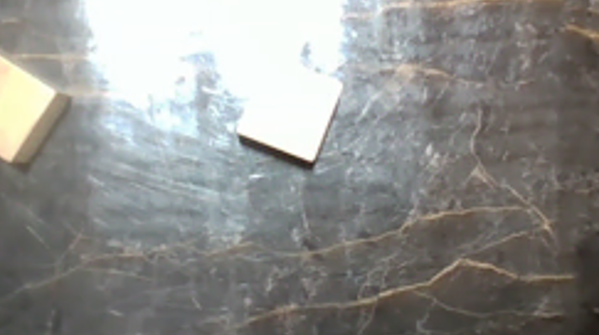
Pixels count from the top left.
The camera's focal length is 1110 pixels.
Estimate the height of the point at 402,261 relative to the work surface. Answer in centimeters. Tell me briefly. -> It's 0.0 cm up.
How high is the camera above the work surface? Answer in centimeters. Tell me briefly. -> The camera is at 42.4 cm.
